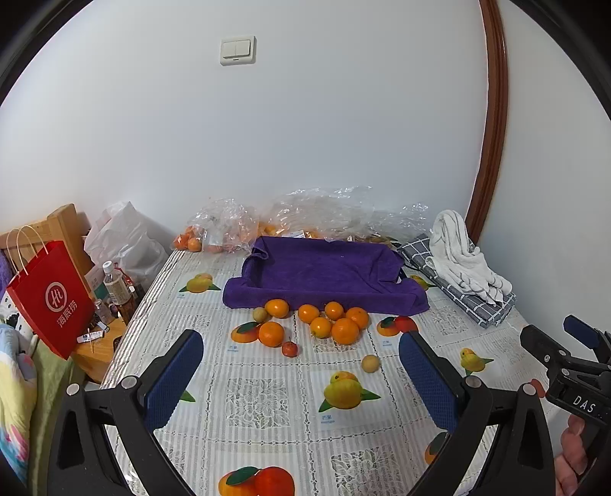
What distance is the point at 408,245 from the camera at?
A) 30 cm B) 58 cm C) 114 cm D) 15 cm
B

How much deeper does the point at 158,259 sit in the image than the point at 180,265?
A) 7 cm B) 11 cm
B

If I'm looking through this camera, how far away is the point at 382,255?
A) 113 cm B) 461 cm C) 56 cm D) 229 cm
C

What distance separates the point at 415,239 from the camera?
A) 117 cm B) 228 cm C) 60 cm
C

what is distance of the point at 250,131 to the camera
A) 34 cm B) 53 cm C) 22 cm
B

